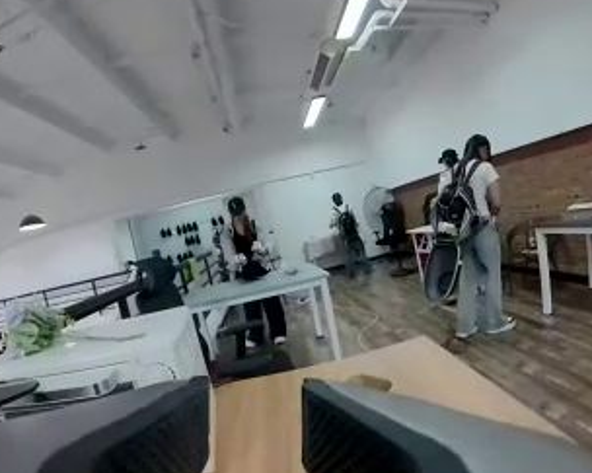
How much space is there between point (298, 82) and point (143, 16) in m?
2.829

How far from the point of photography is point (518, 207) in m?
2.965

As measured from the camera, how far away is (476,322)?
2335mm

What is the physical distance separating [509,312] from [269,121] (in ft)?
17.396

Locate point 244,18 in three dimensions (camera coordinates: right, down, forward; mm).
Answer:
(-528, -2494, 2870)

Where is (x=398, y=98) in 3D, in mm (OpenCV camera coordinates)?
(1778, -2346, 4708)

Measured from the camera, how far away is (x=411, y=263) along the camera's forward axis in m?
5.334

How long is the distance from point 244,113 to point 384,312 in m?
4.537

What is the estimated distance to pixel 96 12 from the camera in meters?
2.139

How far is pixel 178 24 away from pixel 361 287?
4457 mm

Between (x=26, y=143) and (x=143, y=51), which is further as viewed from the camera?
(x=26, y=143)

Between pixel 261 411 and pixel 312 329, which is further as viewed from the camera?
pixel 312 329

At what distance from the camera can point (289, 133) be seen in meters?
5.968

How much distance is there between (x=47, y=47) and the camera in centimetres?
232.3

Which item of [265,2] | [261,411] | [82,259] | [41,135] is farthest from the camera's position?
[82,259]

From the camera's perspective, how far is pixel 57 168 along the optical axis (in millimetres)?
5241

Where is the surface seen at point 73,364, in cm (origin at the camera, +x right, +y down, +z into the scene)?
(-34.5, 20.5, 36.0)

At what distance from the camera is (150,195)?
5610 mm

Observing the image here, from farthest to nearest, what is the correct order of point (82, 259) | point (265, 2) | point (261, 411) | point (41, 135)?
1. point (82, 259)
2. point (41, 135)
3. point (265, 2)
4. point (261, 411)

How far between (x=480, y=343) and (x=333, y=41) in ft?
10.249

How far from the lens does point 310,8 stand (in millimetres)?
2880

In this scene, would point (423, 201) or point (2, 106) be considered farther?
point (423, 201)

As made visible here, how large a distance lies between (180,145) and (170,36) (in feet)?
9.683
